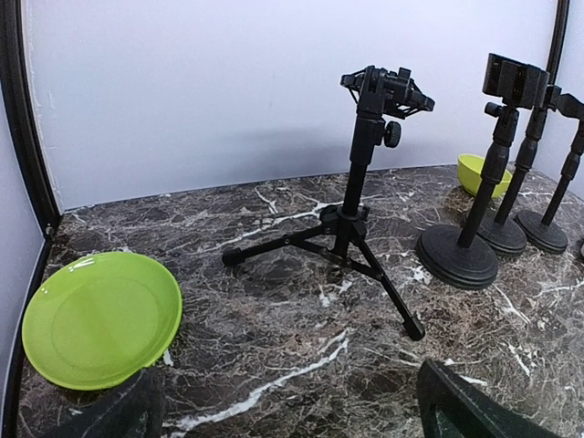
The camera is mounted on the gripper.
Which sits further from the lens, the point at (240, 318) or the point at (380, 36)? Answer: point at (380, 36)
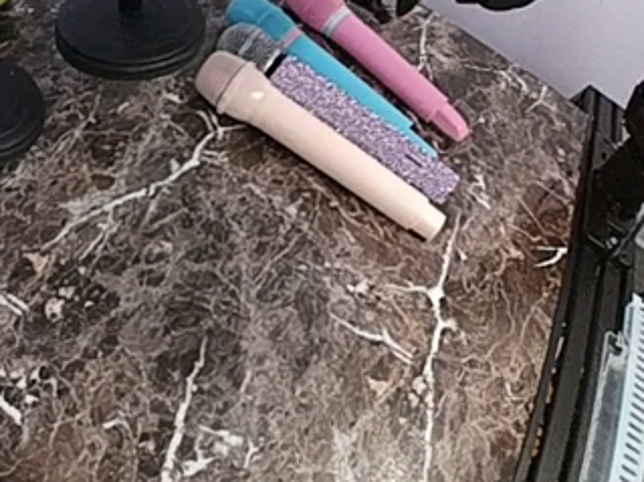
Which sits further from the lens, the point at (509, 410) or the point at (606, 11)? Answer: point at (606, 11)
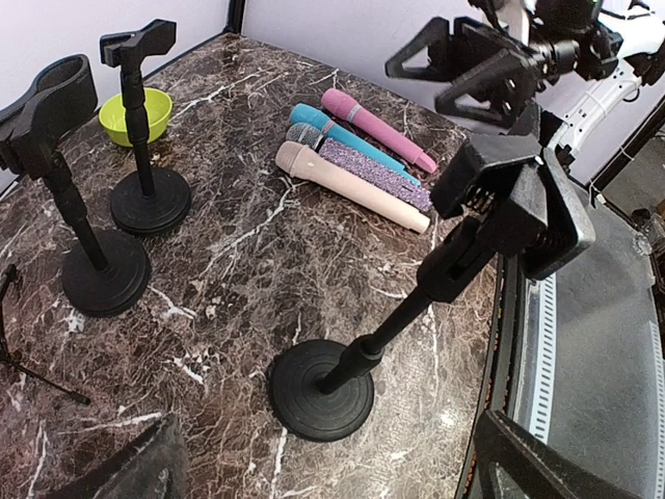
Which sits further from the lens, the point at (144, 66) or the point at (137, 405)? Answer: point at (144, 66)
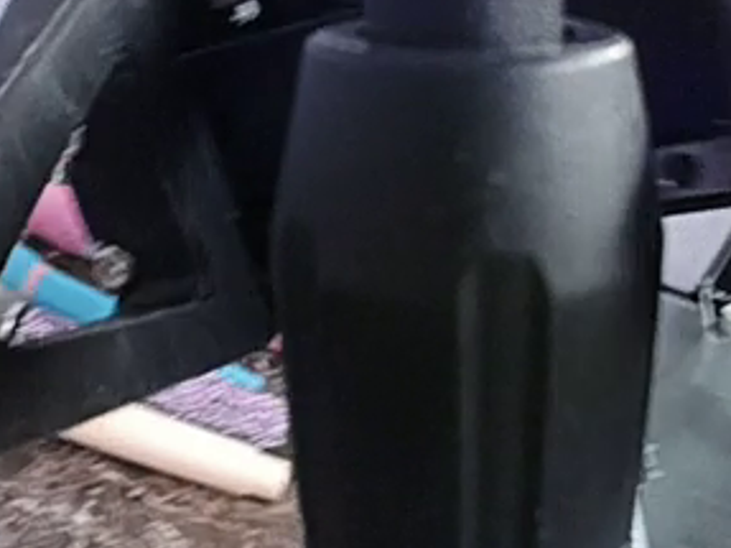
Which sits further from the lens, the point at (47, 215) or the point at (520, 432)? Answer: point at (47, 215)
